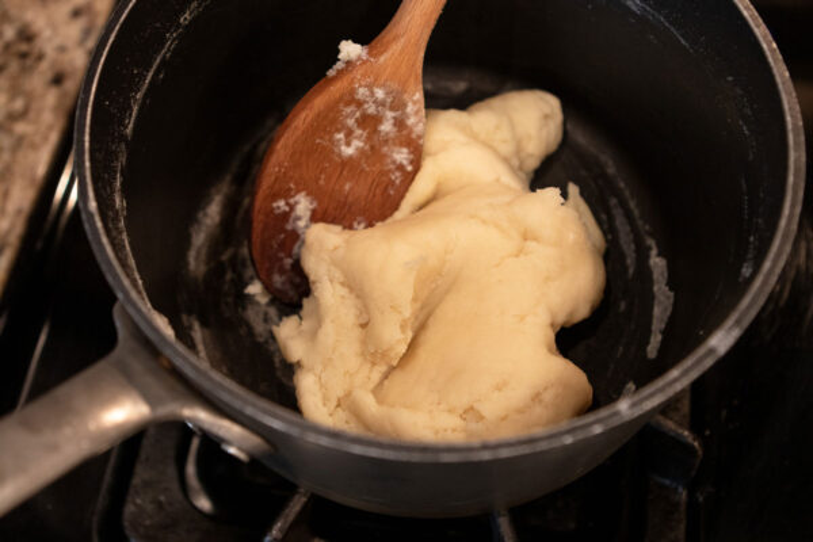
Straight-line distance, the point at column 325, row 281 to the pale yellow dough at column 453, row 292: 1.7 in.
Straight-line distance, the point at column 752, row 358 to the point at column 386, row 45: 6.6 in.
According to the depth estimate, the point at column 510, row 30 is 18.1 in from the camera.
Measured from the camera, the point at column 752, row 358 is 16.3 in away.
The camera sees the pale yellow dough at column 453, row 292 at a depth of 15.6 in.
